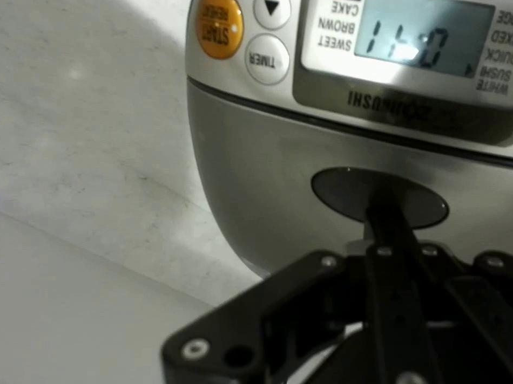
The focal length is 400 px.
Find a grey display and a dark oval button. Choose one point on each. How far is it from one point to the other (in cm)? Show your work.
Grey display: pixel (423, 31), depth ~ 13.9 cm
Dark oval button: pixel (340, 191), depth ~ 17.6 cm
Difference across the image ~ 6.2 cm
Depth difference = 17.6 - 13.9 = 3.7 cm
Distance = sqrt(difference across the image**2 + depth difference**2) = sqrt(6.2**2 + 3.7**2) = 7.2 cm
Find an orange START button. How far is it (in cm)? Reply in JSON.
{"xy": [220, 26], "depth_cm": 15.5}
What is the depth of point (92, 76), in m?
0.495
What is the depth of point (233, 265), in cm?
77.2
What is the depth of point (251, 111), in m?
0.167
